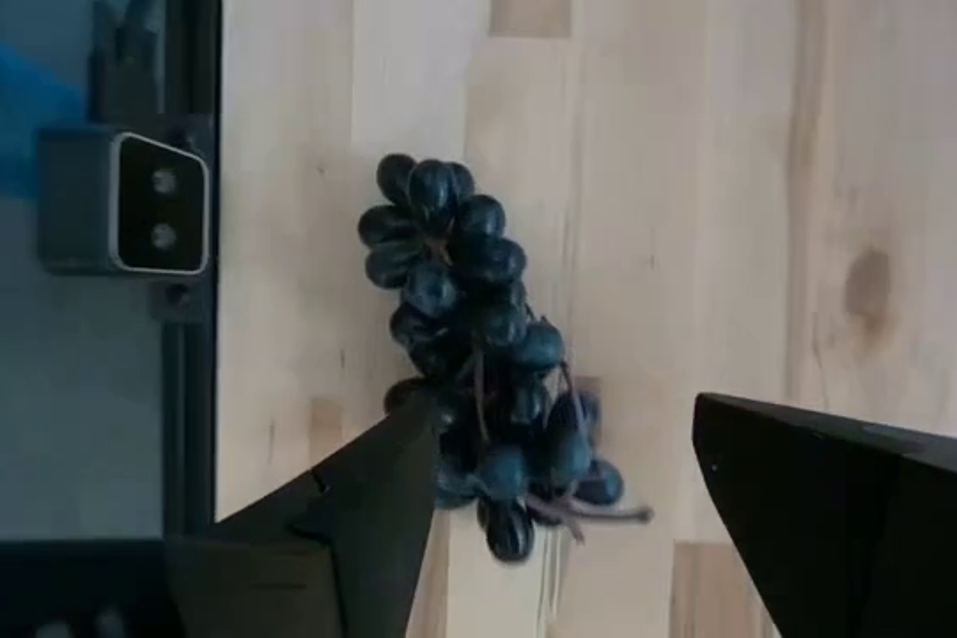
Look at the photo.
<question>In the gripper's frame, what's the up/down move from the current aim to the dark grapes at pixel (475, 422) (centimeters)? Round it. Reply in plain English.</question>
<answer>In the gripper frame, the vertical correction needed to align with the dark grapes at pixel (475, 422) is 4 cm down.</answer>
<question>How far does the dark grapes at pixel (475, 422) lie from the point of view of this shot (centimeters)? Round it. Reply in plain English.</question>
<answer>The camera sees the dark grapes at pixel (475, 422) at a depth of 19 cm.</answer>
